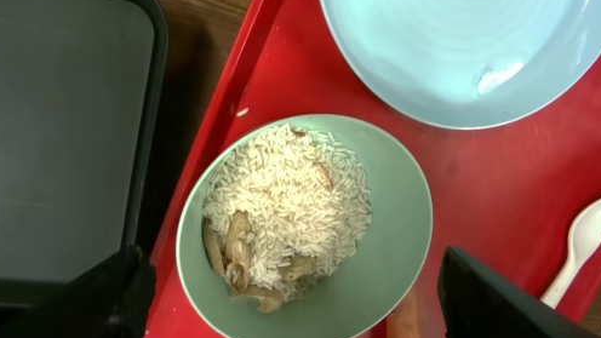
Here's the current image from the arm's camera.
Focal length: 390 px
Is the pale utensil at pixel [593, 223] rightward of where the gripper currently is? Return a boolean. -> True
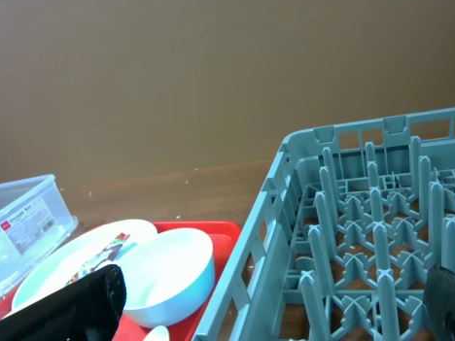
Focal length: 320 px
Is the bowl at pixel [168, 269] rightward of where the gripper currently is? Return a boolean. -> False
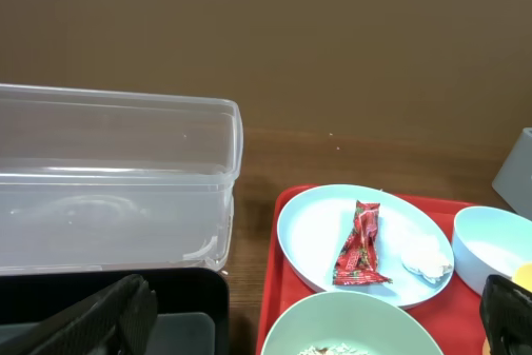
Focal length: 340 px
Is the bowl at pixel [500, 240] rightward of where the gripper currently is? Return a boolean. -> True
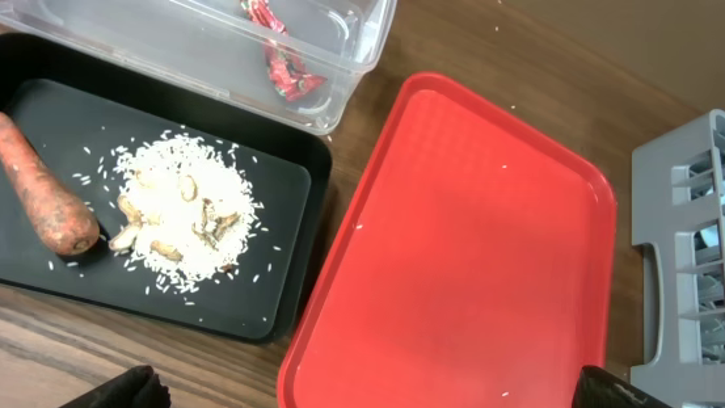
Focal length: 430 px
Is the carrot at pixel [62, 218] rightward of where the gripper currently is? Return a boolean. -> False
